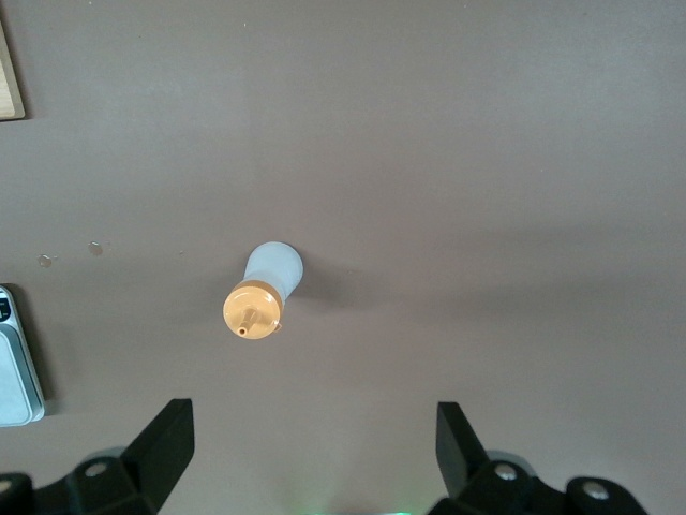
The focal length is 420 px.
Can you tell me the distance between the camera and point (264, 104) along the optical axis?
19.05 inches

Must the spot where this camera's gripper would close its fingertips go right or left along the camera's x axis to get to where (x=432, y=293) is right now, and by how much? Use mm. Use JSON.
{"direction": "right", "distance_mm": 123}

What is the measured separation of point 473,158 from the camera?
49.3 centimetres

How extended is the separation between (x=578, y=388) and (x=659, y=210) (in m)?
0.255

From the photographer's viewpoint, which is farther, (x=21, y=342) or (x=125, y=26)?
(x=21, y=342)

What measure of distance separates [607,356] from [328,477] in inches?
17.01

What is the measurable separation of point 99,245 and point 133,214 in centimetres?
6.6

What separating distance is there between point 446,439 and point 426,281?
0.408 metres

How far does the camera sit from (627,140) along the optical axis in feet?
1.582

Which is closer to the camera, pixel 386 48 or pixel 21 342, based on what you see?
pixel 386 48

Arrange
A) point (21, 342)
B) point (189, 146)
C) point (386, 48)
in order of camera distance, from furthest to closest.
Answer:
point (21, 342) → point (189, 146) → point (386, 48)

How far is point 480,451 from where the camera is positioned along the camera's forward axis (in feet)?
0.377

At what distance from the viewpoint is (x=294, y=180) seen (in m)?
0.506

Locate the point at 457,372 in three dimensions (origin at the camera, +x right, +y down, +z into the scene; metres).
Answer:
(0.153, 0.155, 0.567)

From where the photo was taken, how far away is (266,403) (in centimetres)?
58.9

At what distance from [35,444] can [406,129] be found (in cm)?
70.3

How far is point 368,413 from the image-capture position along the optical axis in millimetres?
589

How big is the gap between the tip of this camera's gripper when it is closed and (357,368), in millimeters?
417

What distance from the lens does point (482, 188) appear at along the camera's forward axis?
0.501 m

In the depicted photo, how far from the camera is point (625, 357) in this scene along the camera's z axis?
554mm

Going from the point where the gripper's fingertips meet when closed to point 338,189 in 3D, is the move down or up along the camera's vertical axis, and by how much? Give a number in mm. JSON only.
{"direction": "up", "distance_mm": 145}

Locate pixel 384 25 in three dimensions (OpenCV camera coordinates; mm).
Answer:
(43, -260, 458)

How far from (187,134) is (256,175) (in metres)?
0.095

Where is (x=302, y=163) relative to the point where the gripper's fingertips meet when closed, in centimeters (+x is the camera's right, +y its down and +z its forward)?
(-4.1, -17.5, 33.6)

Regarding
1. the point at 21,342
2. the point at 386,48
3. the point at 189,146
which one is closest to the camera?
the point at 386,48

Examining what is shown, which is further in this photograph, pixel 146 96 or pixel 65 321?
pixel 65 321

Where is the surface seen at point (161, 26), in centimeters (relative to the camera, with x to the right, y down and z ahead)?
(-20.9, -26.4, 46.5)
